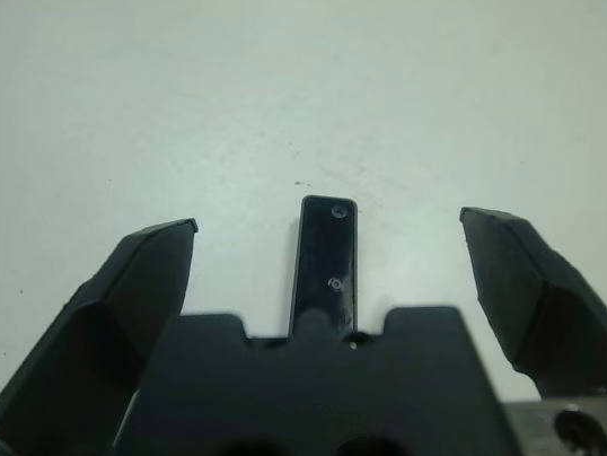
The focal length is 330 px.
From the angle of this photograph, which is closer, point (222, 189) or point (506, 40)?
point (222, 189)

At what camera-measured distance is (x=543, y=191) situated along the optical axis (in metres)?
0.194

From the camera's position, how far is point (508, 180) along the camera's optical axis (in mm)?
197

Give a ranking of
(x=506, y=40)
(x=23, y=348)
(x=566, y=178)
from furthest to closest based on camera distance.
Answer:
(x=506, y=40) > (x=566, y=178) > (x=23, y=348)

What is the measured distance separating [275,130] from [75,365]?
164 millimetres

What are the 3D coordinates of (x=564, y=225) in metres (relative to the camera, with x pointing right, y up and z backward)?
(0.150, 0.002, -0.183)

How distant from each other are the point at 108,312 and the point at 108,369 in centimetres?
1.4

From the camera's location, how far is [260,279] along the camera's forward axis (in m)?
0.159

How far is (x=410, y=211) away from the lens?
182 mm

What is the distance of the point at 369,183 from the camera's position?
0.190m

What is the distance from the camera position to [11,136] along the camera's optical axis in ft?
0.631

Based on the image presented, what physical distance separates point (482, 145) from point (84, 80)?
9.99 inches

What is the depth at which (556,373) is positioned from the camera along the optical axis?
0.228ft

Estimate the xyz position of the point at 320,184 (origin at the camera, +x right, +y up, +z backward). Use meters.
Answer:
(0.010, 0.024, -0.188)

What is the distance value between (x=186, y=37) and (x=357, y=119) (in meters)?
0.136

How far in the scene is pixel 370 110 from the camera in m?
0.219

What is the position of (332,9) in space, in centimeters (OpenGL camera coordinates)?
(2.3, 17.6, -27.3)

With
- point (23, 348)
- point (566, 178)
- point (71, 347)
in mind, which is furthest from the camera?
point (566, 178)

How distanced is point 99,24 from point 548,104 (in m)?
0.326

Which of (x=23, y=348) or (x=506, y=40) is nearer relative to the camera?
(x=23, y=348)

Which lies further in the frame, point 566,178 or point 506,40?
point 506,40

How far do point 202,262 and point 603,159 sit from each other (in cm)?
26.0

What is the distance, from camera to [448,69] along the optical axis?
245 millimetres
